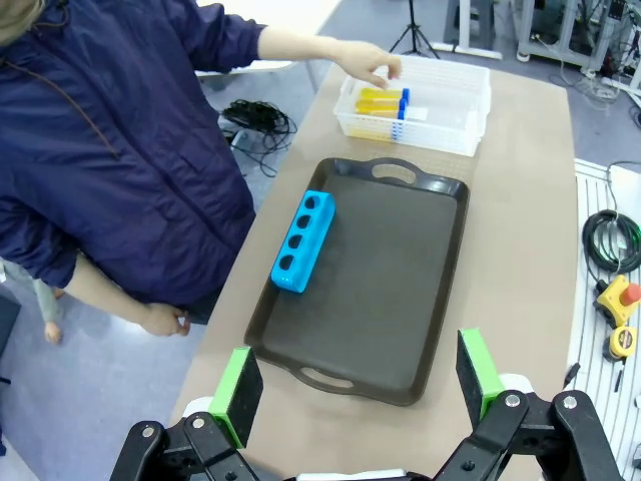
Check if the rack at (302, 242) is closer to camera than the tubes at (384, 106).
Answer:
Yes.
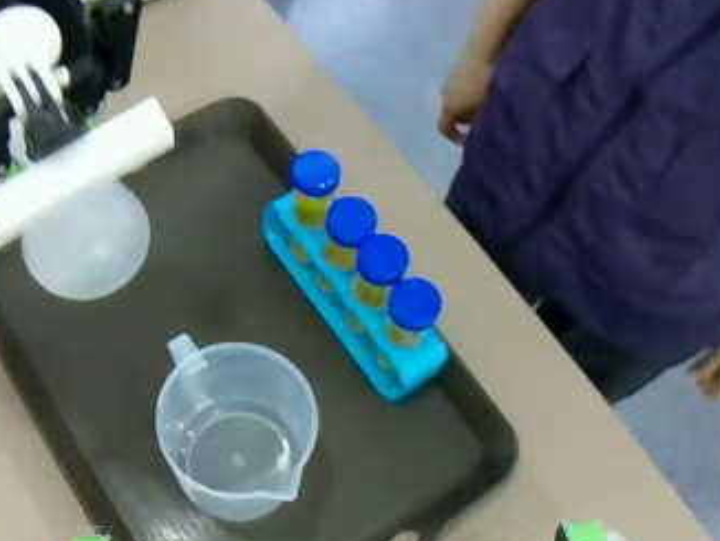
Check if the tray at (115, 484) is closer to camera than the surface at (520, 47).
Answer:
Yes.
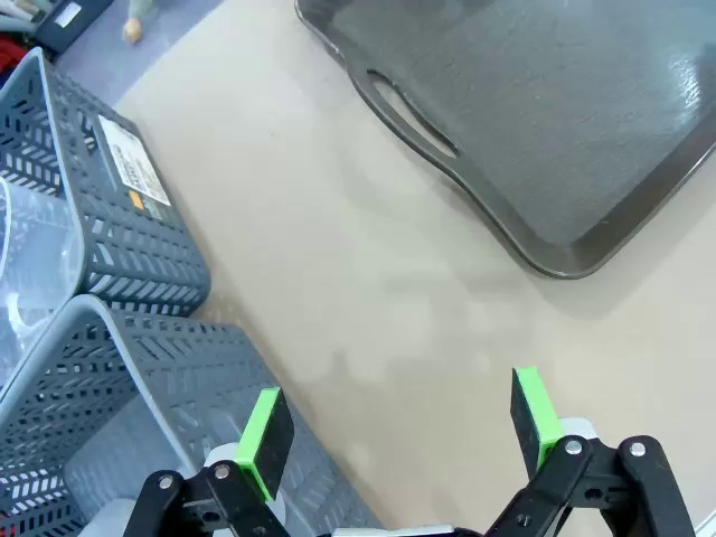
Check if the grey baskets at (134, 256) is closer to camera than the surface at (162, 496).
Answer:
No.
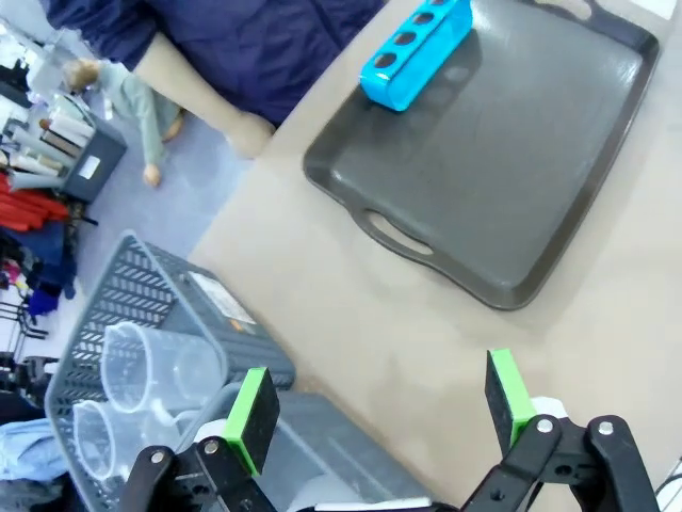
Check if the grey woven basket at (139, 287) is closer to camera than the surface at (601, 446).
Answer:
No.
